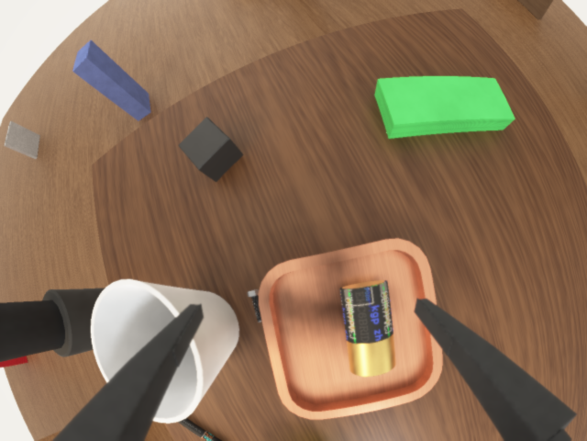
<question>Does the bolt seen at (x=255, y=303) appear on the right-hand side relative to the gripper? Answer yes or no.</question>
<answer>No</answer>
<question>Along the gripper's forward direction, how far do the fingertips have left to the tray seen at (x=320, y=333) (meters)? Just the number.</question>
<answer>0.055</answer>
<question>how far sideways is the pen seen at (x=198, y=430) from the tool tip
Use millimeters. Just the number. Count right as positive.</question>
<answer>-98</answer>
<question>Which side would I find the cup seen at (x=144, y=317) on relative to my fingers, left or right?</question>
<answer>left</answer>
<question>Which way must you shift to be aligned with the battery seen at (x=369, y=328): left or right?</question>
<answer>right</answer>
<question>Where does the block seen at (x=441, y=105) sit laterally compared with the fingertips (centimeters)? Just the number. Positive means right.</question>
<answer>+11.5</answer>
